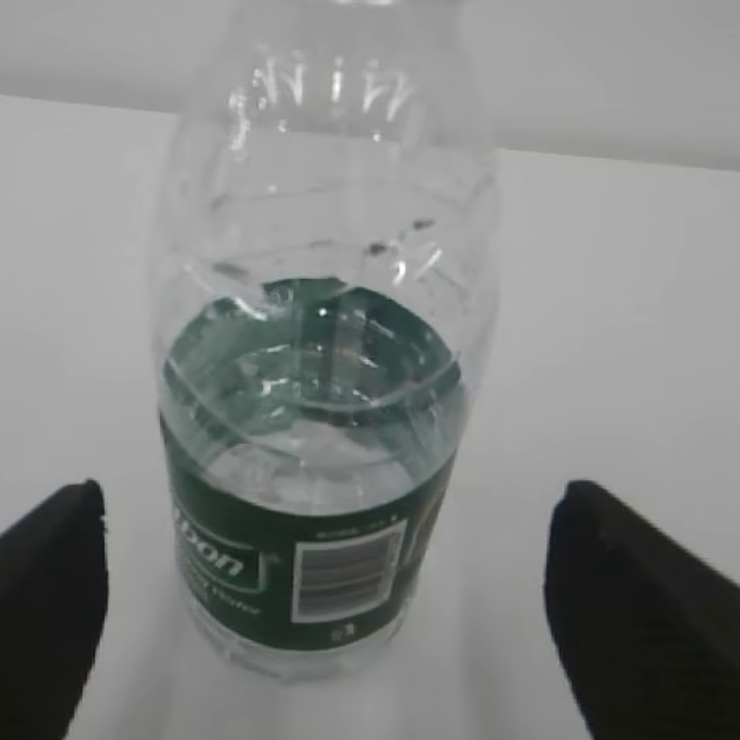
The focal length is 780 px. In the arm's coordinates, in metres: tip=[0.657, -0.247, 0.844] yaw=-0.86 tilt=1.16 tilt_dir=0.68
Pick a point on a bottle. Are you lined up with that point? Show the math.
Bottle: pixel (350, 81)
Where the gripper would land, going straight down: (311, 577)
Offset right in the picture ≈ 0.024 m
Offset up in the picture ≈ 0.271 m
Picture right, in the arm's axes = (cos(yaw), sin(yaw)) = (cos(-0.86), sin(-0.86)) = (0.652, -0.758)
Picture up, in the arm's axes = (-sin(yaw), cos(yaw)) = (0.758, 0.652)
Move = offset right × picture right + offset up × picture up = 0.024 × (0.652, -0.758) + 0.271 × (0.758, 0.652) = (0.221, 0.159) m
Goal = tip + move = (0.657, -0.247) + (0.221, 0.159) = (0.878, -0.088) m
Distance to move = √(0.221² + 0.159²) = 0.272 m
Lined up (within 0.02 m)? 0.272 ≥ 0.02, so no
